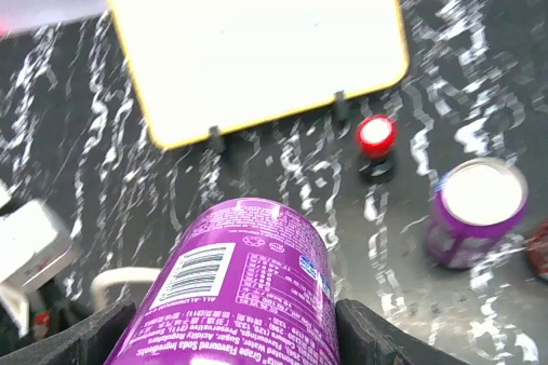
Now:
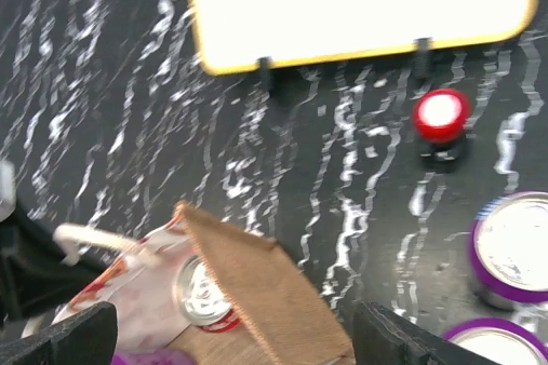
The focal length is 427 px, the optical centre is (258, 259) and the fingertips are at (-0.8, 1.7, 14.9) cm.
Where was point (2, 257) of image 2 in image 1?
[56, 310]
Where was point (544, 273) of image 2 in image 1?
[494, 214]
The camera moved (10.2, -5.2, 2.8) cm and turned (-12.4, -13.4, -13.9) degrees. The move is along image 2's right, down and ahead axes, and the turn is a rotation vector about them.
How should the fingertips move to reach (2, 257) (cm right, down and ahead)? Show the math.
In image 1: (56, 310)
Lens distortion: small
With the camera's turn undone = (56, 310) rotated by (12.4, 13.4, 13.9) degrees = (171, 182)
Shift in x = 171 − 2 = 169 px
Pixels from centre = 171 − 258 = -87 px
Depth = (focal length × move right − pixels from centre × move ahead) ÷ shift = (427 × 10.2 − (-87) × 2.8) ÷ 169 = (4355.4 − (-243.6)) ÷ 169 = 4599 ÷ 169 = 27.2 cm
Right of the camera ≈ -16.5 cm
Down from the camera ≈ -0.2 cm
From the fingertips = (right, down, depth) − fingertips = (-16.5, -0.2, 27.2) − (-0.8, 1.7, 14.9) = (-15.7, -1.9, 12.3) cm
Is that point where the fingertips would close? no
